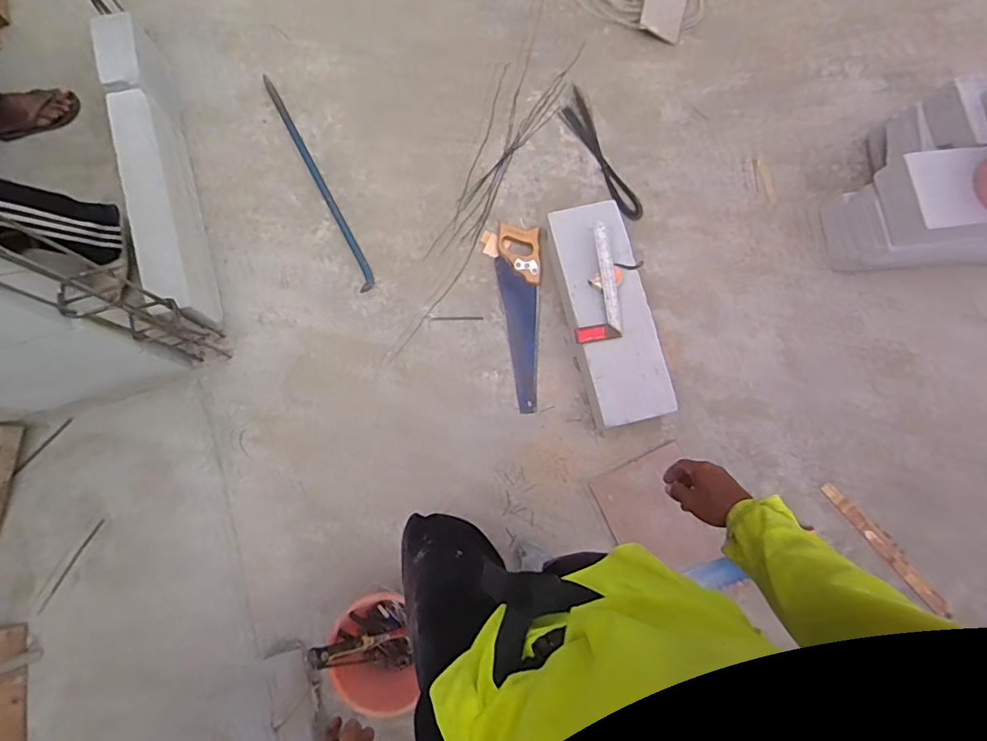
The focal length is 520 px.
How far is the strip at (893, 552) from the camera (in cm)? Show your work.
Edge pixels: (826, 483), (948, 618)
Physical size ≈ 46.0 cm
Size in pixels = √((948 - 826)² + (618 - 483)²) = 182 px
Distance from the camera = focal length · physical size / size in pixels = 520 · 46.0 / 182 = 131.4 cm
